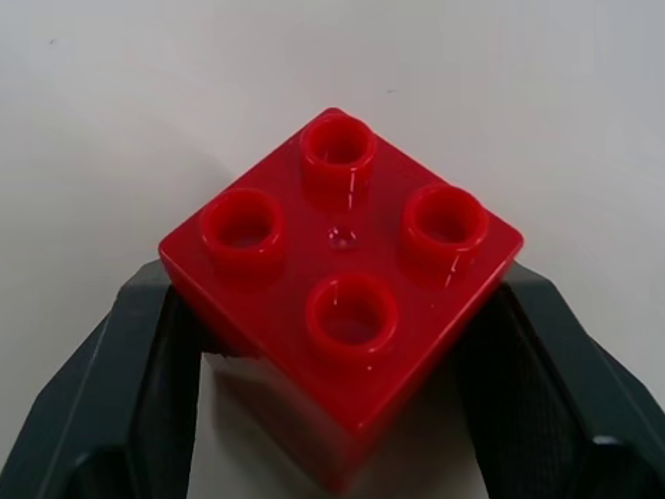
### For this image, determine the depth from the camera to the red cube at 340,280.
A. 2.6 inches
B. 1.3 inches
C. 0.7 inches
A.

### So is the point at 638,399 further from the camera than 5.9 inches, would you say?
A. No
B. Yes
A.

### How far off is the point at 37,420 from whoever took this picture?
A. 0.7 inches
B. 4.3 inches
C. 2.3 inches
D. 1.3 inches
C.

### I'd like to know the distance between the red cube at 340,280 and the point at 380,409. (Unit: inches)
0.6 inches

